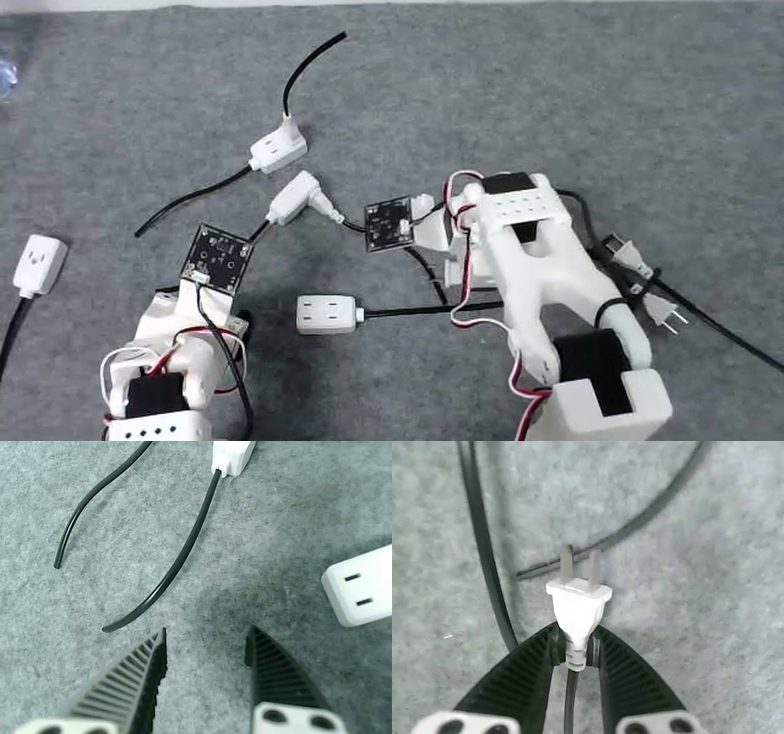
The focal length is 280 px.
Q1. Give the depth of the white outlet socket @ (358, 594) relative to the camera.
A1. It's 124 mm away.

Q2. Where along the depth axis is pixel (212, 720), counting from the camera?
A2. About 148 mm.

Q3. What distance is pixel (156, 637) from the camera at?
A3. 120 mm from the camera.

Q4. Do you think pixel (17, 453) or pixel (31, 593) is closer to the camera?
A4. It's pixel (31, 593).

